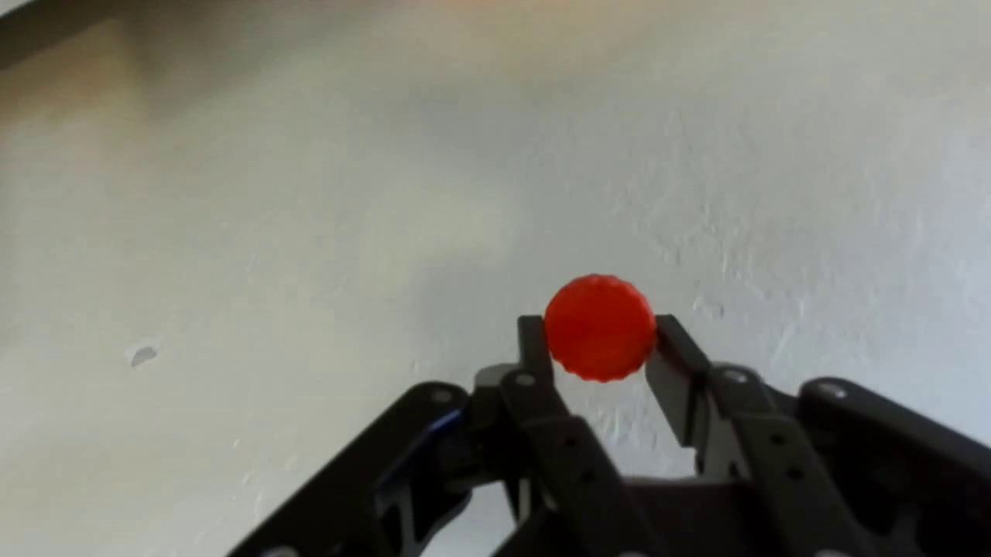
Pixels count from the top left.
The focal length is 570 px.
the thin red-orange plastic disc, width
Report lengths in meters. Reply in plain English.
Best guess: 0.030 metres.
